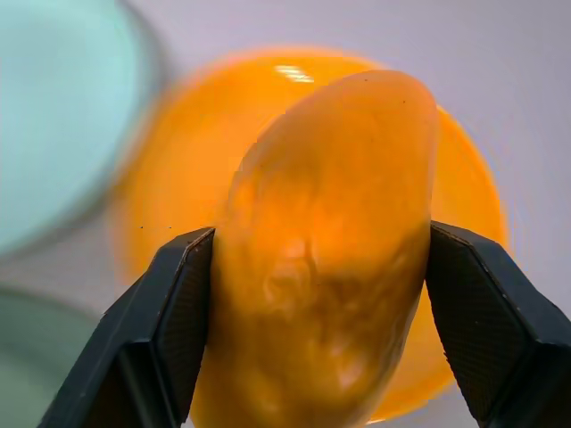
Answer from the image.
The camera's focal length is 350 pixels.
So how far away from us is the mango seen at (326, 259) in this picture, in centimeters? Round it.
7 centimeters.
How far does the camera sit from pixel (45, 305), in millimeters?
165 millimeters.
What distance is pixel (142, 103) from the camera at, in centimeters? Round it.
20 centimeters.
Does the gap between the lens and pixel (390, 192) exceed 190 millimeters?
Nope.
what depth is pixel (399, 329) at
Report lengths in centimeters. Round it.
8 centimeters.
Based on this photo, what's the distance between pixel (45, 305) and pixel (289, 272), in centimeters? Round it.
15 centimeters.
